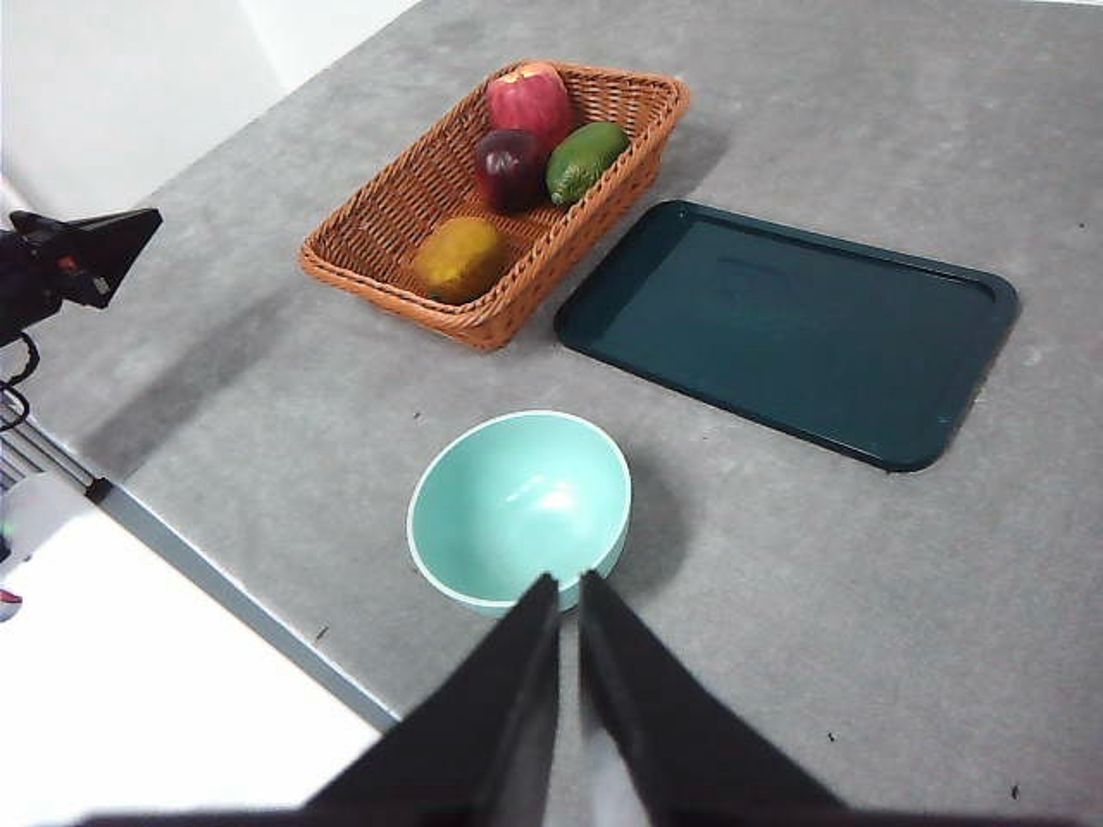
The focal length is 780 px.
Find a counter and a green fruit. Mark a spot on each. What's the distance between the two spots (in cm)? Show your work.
Counter: at (829, 569), depth ≈ 40.0 cm
Green fruit: at (586, 159), depth ≈ 58.3 cm
Difference across the image ≈ 29.6 cm
Depth difference = 58.3 - 40.0 = 18.3 cm
Total distance = √(difference across the image² + depth difference²) = √(29.6² + 18.3²) = 34.8 cm
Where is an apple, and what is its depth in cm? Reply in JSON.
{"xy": [528, 100], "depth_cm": 62.4}
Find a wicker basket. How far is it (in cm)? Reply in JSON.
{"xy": [371, 242], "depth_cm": 61.5}
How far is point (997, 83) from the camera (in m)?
0.623
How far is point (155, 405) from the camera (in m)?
0.594
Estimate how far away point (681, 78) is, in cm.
73.0
